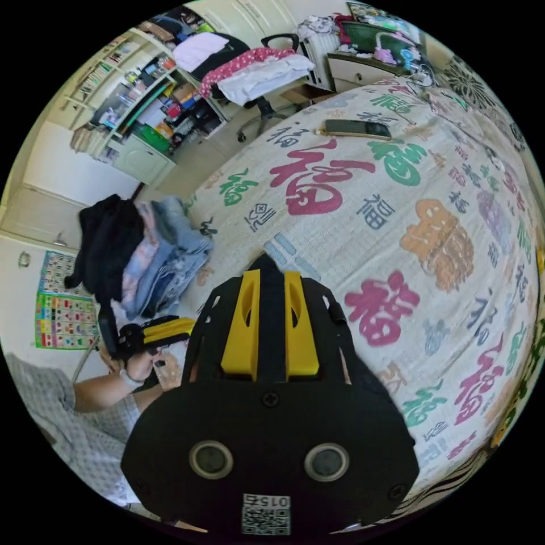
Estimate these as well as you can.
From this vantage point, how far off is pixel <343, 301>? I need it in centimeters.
23.0 centimeters
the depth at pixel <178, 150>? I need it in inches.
54.3 inches
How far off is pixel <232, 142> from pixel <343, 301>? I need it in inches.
58.0 inches
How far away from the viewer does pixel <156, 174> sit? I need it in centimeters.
123.2 centimeters
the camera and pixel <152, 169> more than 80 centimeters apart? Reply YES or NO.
YES
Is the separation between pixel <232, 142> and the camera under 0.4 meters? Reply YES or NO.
NO
